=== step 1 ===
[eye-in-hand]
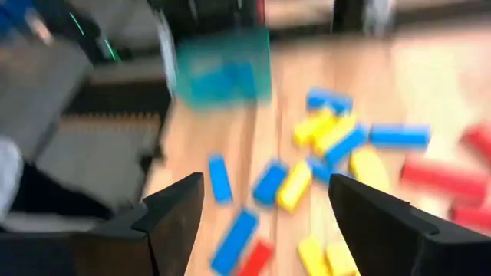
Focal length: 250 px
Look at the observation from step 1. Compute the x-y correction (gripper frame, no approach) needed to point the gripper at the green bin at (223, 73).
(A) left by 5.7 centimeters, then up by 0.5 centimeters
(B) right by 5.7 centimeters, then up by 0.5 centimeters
(A)

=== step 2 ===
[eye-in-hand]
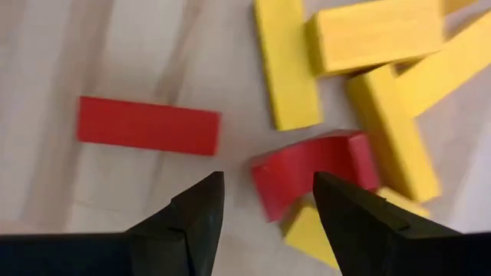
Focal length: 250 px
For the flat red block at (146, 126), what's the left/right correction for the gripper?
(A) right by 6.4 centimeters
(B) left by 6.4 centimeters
(B)

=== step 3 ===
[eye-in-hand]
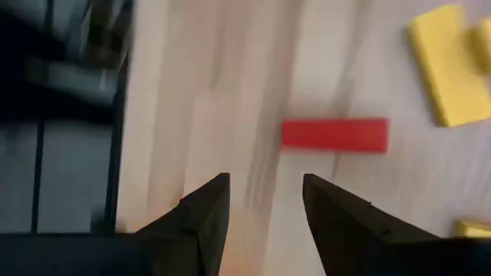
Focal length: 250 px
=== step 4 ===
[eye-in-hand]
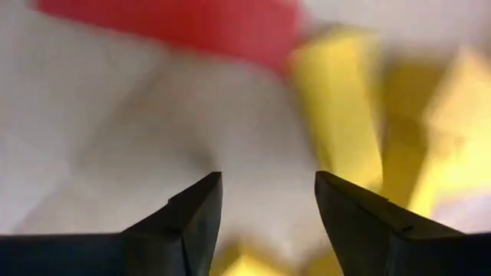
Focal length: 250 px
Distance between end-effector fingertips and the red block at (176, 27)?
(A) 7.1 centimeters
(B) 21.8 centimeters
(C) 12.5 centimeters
(A)

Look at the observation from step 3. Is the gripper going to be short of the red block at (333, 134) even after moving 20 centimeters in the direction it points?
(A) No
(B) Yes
(A)

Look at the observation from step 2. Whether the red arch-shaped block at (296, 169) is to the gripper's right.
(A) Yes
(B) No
(A)

